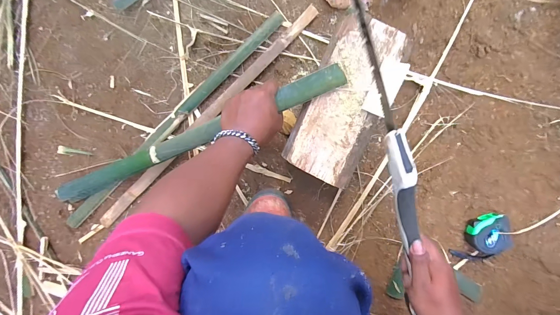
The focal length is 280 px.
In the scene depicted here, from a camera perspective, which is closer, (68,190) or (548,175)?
(548,175)

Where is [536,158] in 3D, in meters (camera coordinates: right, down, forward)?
(0.494, 0.001, 0.546)

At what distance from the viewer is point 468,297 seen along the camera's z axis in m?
0.577

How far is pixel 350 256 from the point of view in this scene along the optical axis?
599 millimetres

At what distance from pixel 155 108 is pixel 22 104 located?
0.327 metres

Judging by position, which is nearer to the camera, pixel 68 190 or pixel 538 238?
pixel 538 238

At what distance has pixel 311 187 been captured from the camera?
1.997ft

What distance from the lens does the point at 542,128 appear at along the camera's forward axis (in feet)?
1.747

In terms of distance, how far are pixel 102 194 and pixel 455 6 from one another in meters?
0.824

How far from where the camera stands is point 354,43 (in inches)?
17.75

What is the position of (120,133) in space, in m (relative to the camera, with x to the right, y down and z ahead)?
(-0.359, -0.054, 0.637)

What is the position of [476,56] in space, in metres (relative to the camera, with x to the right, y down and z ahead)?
(0.373, -0.192, 0.540)

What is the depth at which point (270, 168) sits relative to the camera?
609mm

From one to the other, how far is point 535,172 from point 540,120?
0.100 meters

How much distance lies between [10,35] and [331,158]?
793 mm

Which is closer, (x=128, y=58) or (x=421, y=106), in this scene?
(x=421, y=106)

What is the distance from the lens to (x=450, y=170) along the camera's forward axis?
562 mm

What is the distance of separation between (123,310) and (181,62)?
1.787 feet

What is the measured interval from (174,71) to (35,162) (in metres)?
0.409

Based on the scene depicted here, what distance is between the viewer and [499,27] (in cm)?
53.2

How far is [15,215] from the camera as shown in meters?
0.676
